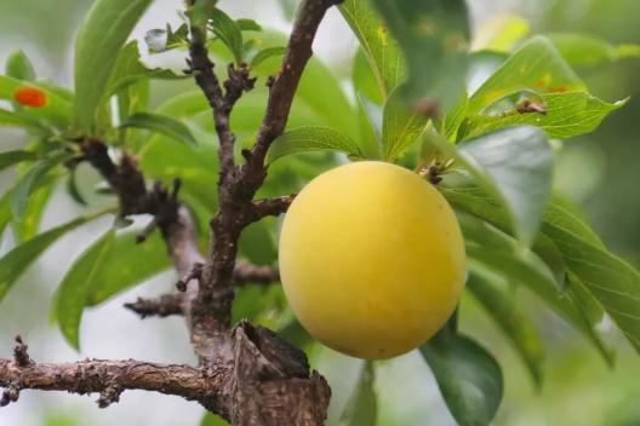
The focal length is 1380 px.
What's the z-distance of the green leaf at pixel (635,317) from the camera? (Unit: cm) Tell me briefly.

About 38.3 centimeters from the camera.

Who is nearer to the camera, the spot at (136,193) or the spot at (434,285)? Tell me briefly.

The spot at (434,285) is the nearer one.

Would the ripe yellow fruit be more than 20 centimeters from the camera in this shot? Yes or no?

Yes.

